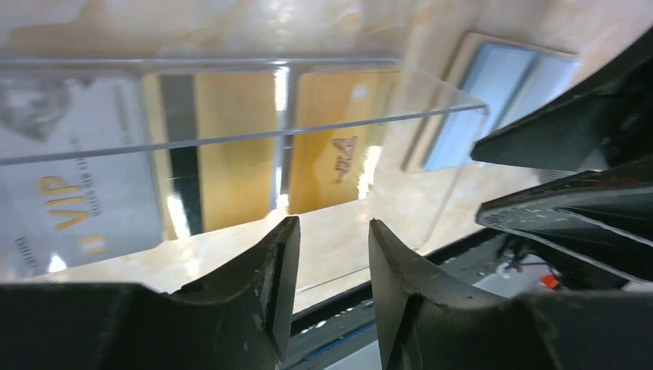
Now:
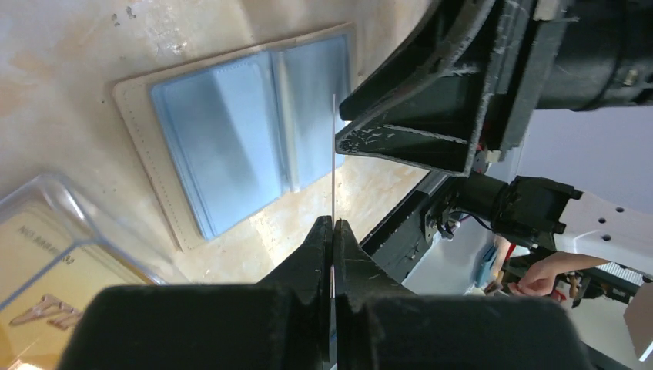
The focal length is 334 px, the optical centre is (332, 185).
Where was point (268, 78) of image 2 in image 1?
[527, 70]
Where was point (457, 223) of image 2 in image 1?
[522, 264]
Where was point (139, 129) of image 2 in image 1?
[453, 68]
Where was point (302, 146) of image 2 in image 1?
hidden
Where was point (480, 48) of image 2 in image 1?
out of view
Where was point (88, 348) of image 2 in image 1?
on the gripper
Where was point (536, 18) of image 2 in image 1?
out of view
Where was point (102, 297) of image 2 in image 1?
on the gripper
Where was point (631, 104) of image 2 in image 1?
out of view
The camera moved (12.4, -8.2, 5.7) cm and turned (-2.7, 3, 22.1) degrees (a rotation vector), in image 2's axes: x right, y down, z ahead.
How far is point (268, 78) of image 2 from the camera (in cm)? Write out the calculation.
Match in image 1: (527, 70)
Lens distortion: small
With the camera's turn undone = (527, 70) rotated by (2.7, -3, -22.1) degrees = (449, -6)
Parallax in x = 449 - 268 = 181 px
Pixels from centre = 449 - 332 = 117 px
Depth = (focal length * move right - pixels from centre * move ahead) / parallax = (334 * 12.4 - 117 * 5.7) / 181 = (4141.6 - 666.9) / 181 = 3474.7 / 181 = 19.2 cm
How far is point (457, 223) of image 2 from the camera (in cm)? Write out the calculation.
Match in image 1: (522, 264)
Lens distortion: small
With the camera's turn undone = (522, 264) rotated by (2.7, -3, -22.1) degrees = (511, 175)
Parallax in x = 511 - 457 = 54 px
Pixels from centre = 511 - 332 = 179 px
Depth = (focal length * move right - pixels from centre * move ahead) / parallax = (334 * 12.4 - 179 * 5.7) / 54 = (4141.6 - 1020.3) / 54 = 3121.3 / 54 = 57.8 cm
